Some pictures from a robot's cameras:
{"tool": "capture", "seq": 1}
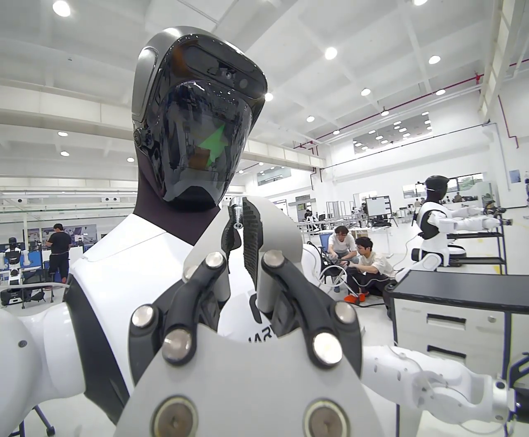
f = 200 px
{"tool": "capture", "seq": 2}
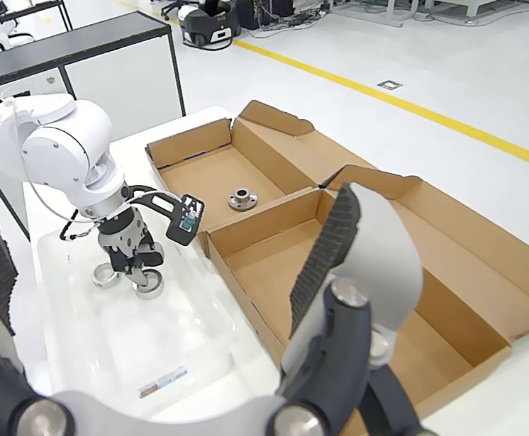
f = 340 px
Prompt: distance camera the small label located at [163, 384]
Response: The small label located at [163, 384] sits about 1.4 ft away.

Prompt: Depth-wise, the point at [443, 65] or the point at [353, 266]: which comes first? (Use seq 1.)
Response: The point at [353, 266] is closer to the camera.

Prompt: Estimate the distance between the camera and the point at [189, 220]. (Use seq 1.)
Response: Depth: 0.9 ft.

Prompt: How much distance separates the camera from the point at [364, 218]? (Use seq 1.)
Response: 16.3 ft from the camera.

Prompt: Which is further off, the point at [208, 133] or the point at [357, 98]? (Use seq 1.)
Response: It's the point at [357, 98].

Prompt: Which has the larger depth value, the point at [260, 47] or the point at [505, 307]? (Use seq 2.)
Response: The point at [260, 47] is more distant.

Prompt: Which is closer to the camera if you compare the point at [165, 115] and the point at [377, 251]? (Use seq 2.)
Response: That's the point at [377, 251].

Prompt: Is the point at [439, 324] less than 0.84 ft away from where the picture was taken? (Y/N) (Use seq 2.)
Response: N.

